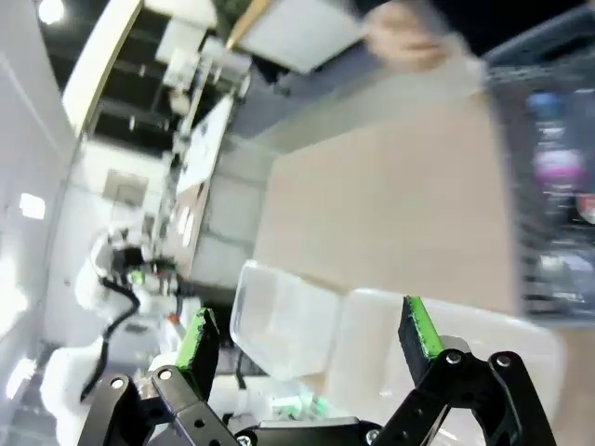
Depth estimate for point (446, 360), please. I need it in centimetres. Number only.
9.6
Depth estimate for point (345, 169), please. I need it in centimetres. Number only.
74.7
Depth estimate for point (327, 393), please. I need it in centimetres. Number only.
61.9
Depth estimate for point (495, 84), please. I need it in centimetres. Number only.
42.6
